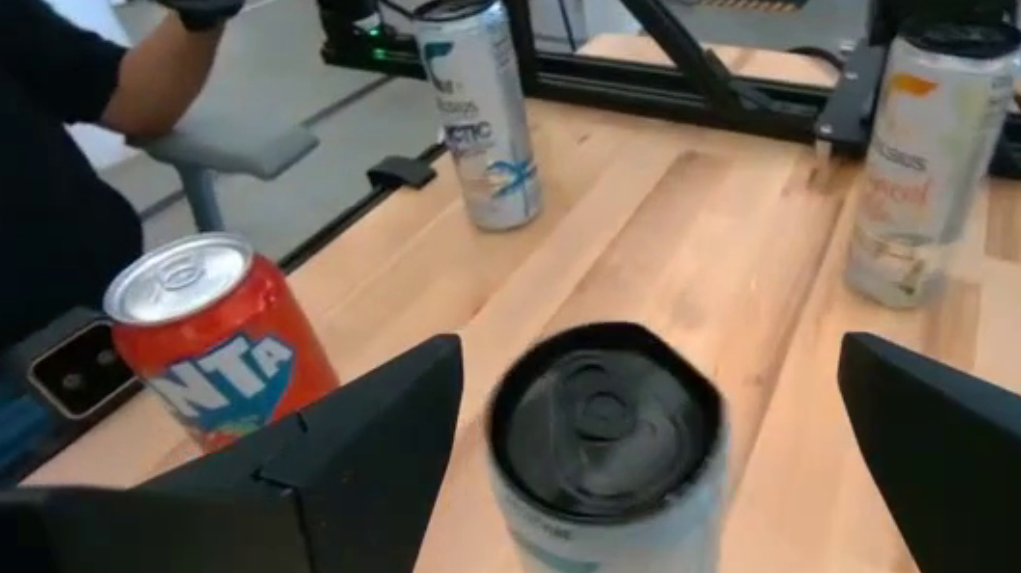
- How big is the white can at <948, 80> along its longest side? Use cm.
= 15.6
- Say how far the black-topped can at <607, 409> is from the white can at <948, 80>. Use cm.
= 24.2
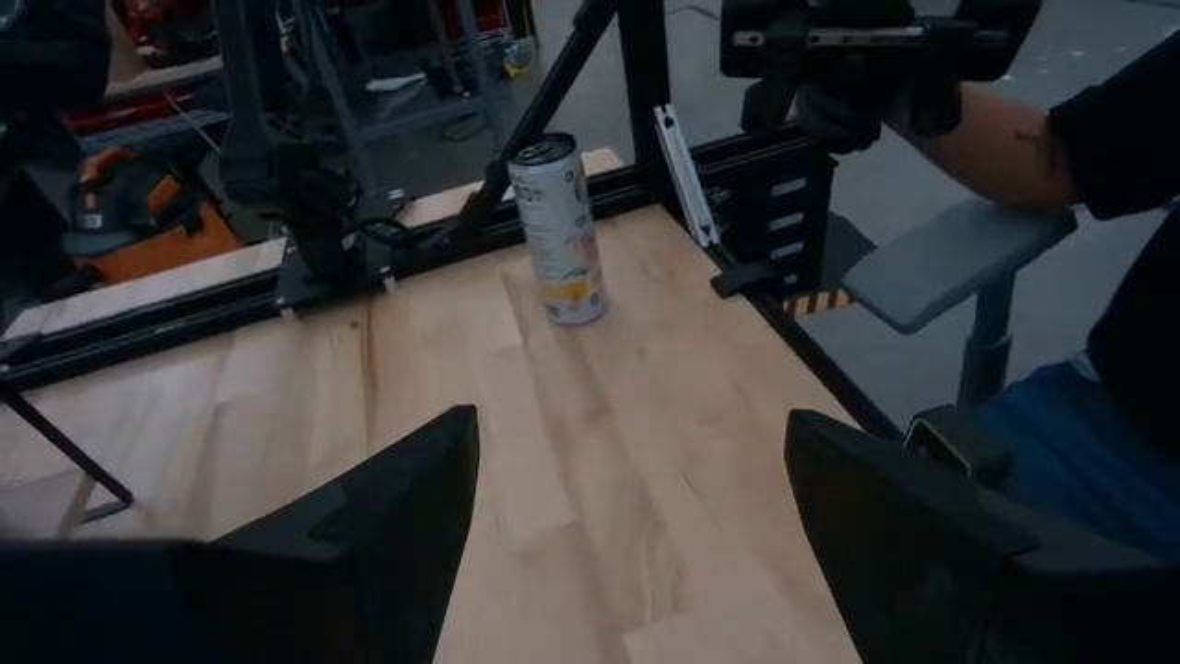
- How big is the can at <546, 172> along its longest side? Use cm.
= 15.6
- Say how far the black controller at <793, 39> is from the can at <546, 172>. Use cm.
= 18.5
